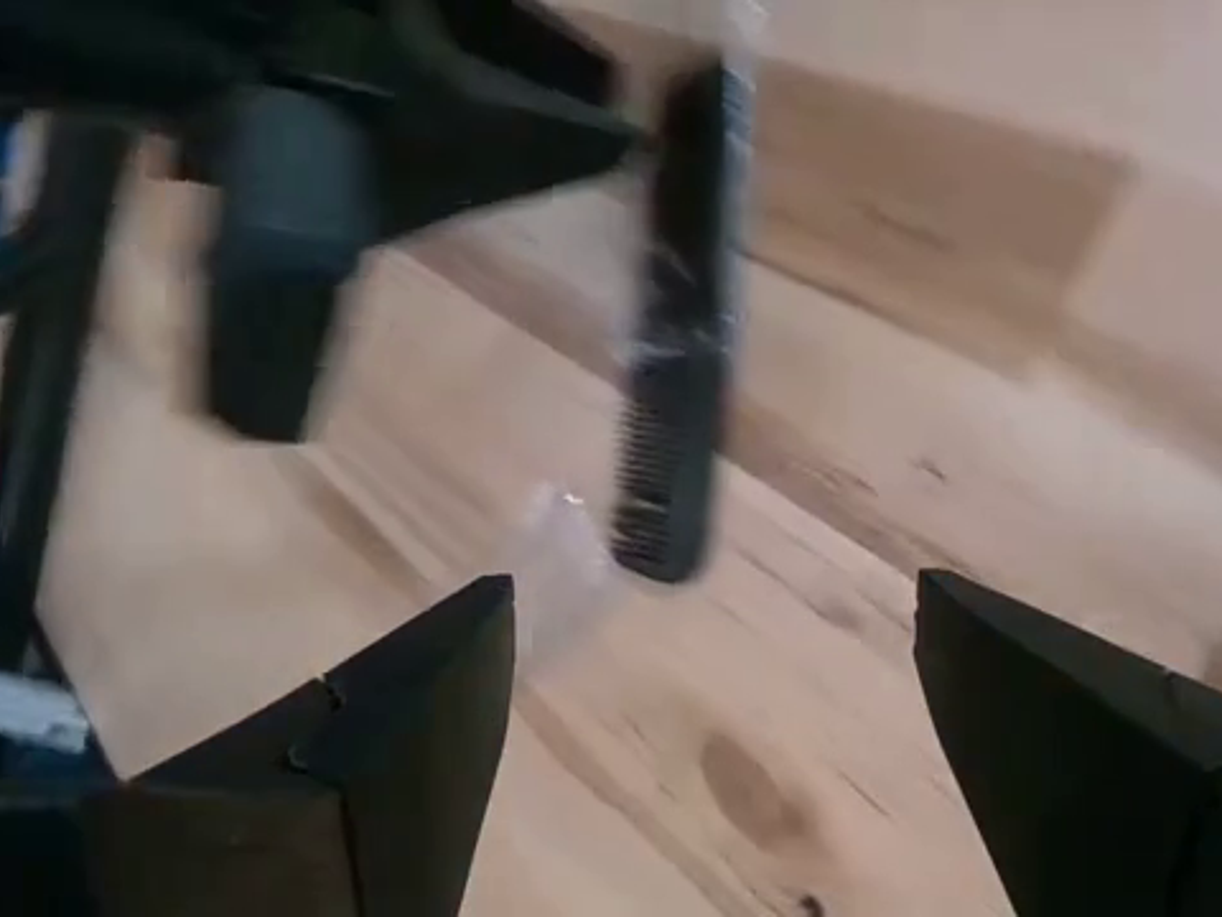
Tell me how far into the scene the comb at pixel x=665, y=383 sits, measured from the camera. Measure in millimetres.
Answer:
approx. 211 mm
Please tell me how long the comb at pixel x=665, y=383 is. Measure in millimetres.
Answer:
approx. 133 mm
